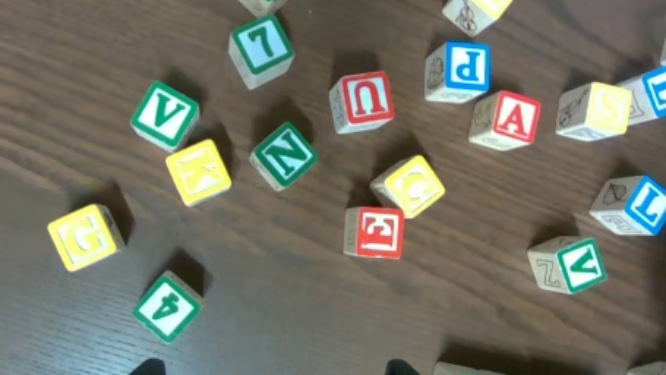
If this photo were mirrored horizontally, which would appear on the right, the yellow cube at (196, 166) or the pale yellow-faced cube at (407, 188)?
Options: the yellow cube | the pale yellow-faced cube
the yellow cube
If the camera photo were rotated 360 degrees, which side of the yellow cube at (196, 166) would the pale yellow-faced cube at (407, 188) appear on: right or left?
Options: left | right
right
